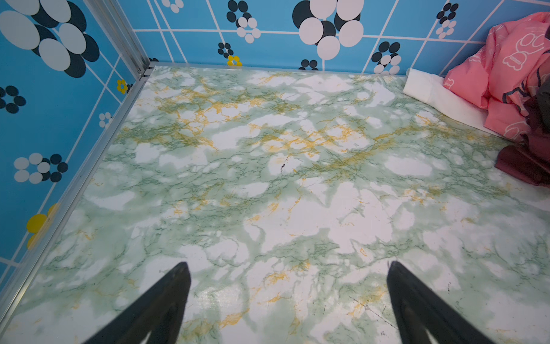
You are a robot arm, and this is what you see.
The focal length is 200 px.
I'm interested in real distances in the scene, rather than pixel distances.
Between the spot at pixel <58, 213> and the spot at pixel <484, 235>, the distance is 0.656 metres.
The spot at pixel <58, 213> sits 0.329 metres from the camera.
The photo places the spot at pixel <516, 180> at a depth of 0.345 metres.
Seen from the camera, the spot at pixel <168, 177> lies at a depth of 0.348 metres.
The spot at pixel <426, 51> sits 0.461 metres from the camera.
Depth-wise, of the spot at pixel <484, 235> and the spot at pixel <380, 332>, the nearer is the spot at pixel <380, 332>.
